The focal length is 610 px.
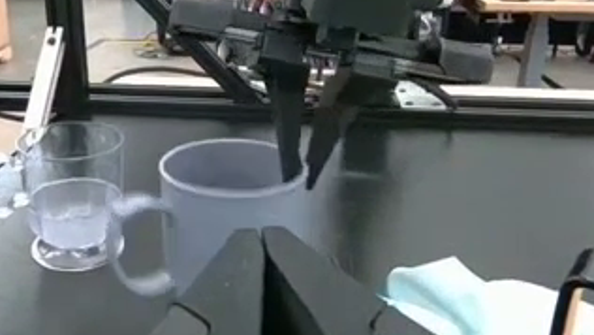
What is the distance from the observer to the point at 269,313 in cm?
8.6

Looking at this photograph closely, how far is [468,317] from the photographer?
32.9 cm

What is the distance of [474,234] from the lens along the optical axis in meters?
0.483

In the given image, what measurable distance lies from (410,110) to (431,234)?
250 millimetres

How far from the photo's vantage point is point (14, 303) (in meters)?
0.364

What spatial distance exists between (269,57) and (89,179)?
151 mm

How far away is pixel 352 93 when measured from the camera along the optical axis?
1.142ft

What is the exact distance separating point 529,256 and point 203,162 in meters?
0.240

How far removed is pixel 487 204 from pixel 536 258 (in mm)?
84

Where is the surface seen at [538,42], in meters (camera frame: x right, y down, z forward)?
(0.868, -0.462, 2.382)

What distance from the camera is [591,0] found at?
6.980 feet

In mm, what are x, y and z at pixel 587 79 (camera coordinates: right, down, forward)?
(1495, -464, 3452)

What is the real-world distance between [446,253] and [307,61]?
0.190 metres

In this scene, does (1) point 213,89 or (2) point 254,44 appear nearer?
(2) point 254,44

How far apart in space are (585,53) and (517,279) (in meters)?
3.773

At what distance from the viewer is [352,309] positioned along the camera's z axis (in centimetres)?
7.5

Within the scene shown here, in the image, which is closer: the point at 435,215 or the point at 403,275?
the point at 403,275

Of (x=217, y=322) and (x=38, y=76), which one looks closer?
(x=217, y=322)

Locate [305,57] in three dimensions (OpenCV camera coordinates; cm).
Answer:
(0.3, -6.1, 34.2)

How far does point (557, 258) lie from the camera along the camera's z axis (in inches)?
17.95

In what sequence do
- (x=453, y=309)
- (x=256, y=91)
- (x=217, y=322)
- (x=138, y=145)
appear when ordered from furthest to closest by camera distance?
(x=256, y=91) > (x=138, y=145) > (x=453, y=309) > (x=217, y=322)

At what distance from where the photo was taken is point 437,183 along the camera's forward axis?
562mm

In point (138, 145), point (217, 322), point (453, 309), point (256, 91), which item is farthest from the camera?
point (256, 91)
